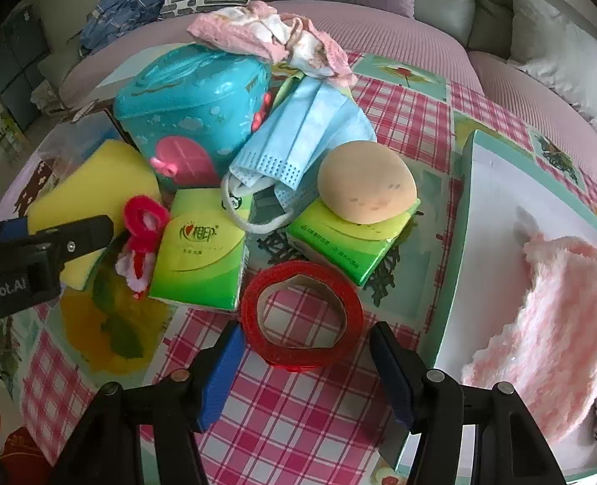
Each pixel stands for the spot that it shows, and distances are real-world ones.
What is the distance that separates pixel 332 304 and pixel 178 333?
0.286 ft

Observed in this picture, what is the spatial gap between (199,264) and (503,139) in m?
0.319

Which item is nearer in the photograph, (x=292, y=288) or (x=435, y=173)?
(x=292, y=288)

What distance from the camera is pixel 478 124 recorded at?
0.212 meters

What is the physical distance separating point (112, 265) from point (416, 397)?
190 millimetres

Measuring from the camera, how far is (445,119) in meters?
0.211

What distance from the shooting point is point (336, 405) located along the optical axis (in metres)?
0.108

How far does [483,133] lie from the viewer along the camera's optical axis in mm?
154

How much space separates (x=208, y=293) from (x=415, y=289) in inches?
4.38

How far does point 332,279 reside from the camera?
12.3 cm

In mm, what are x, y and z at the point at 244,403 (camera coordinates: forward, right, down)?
(109, -28, 81)

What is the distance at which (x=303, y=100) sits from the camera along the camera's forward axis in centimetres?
13.8

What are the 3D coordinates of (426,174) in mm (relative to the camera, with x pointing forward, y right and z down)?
(174, 97, -53)

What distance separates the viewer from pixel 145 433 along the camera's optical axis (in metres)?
0.097

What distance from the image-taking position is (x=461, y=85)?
0.253 meters

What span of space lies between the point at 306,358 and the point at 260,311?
33 millimetres

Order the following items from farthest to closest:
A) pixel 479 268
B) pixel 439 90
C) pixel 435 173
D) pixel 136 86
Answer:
1. pixel 439 90
2. pixel 435 173
3. pixel 479 268
4. pixel 136 86

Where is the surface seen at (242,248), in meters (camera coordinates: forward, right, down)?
(0.124, -0.027, 0.003)

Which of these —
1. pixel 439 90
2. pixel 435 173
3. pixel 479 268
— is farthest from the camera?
pixel 439 90

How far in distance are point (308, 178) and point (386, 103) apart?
156 mm

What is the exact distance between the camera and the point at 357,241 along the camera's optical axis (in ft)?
0.403

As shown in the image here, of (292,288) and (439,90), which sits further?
(439,90)
